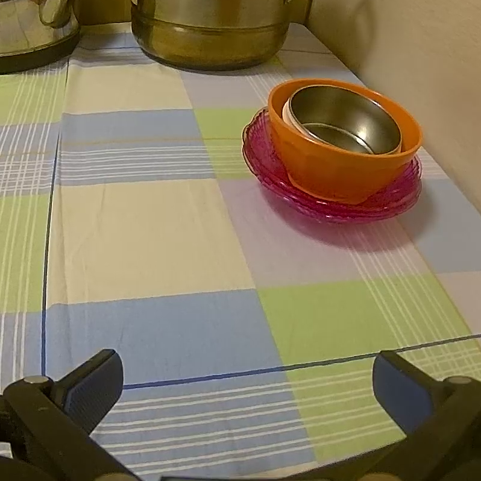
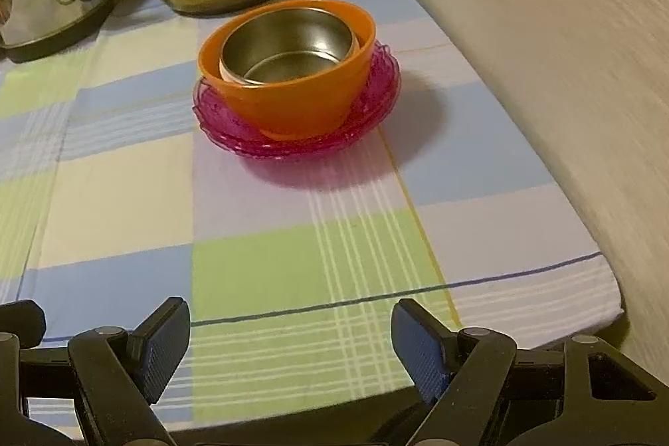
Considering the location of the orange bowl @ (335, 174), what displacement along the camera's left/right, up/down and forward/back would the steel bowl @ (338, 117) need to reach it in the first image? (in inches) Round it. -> 1in to the left, then 3in down, then 3in back
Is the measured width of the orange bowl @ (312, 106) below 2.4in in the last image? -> No
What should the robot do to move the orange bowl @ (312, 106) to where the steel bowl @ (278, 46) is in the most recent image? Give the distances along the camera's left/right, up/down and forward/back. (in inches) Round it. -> 1in to the left, then 3in up, then 3in forward
